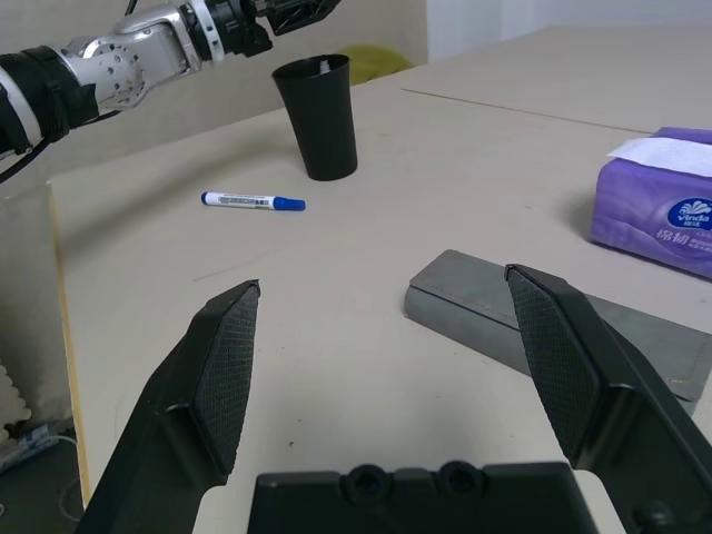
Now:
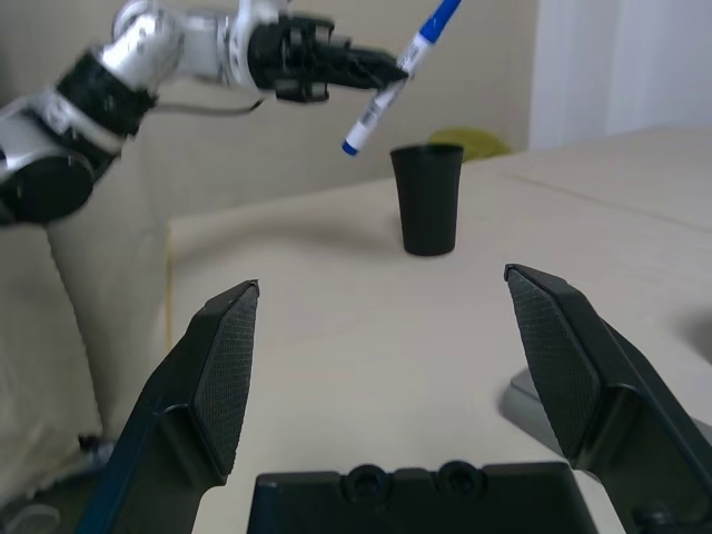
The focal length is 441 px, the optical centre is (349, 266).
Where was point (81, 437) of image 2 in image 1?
[8, 425]
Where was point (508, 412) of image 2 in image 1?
[412, 311]
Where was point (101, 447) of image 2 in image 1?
[35, 433]
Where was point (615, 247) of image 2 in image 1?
[508, 148]
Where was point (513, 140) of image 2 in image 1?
[412, 54]
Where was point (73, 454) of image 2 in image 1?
[3, 444]
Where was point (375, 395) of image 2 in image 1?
[289, 321]
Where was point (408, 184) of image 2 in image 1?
[301, 106]
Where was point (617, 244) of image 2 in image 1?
[510, 145]
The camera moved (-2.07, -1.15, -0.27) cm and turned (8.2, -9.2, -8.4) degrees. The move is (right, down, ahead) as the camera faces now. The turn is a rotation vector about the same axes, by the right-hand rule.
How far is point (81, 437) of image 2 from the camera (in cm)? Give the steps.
Match in image 1: (8, 425)
Lens distortion: small
Without the rotation = (8, 425) rotated by (-8.2, 9.2, 8.4) degrees = (73, 433)
Shift in x = 73 − 81 = -8 px, too small to triangulate
Depth by eye ≈ 109.9 cm
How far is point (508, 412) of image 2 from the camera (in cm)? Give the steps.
Match in image 1: (412, 311)
Lens distortion: small
Without the rotation = (412, 311) rotated by (-8.2, 9.2, 8.4) degrees = (477, 394)
Shift in x = 477 − 508 = -31 px
Pixels from centre = 477 − 349 = 128 px
Depth = (focal length × move right − pixels from centre × move ahead) / shift = (441 × (-2.07) − 128 × (-0.27)) / (-31) = (-912.87 − (-34.56)) / (-31) = -878.31 / (-31) = 28.3 cm
